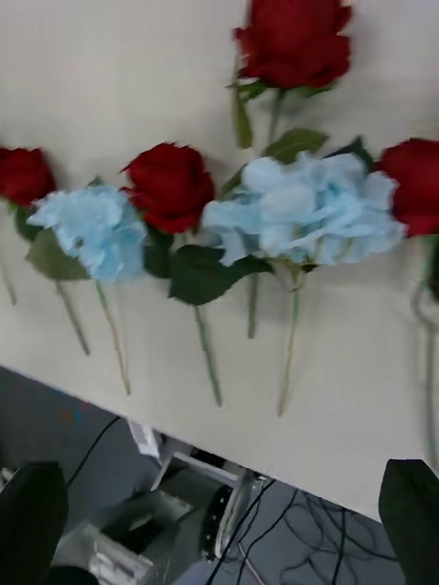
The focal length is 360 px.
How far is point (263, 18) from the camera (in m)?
0.236
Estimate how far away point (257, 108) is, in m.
0.321
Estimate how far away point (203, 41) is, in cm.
32.4
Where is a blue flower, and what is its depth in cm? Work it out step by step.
Location: (102, 230)
Edges: (57, 192), (143, 266)
Size in pixels = sqrt((143 - 57)**2 + (266 - 192)**2) = 113 px
Real size ~ 12.7 cm
Distance = focal length * real size / size in pixels = 360 * 12.7 / 113 = 40.5 cm
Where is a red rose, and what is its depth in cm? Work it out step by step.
Location: (171, 187)
Edges: (153, 148), (190, 227)
Size in pixels = sqrt((190 - 153)**2 + (227 - 148)**2) = 87 px
Real size ~ 7.9 cm
Distance = focal length * real size / size in pixels = 360 * 7.9 / 87 = 32.7 cm
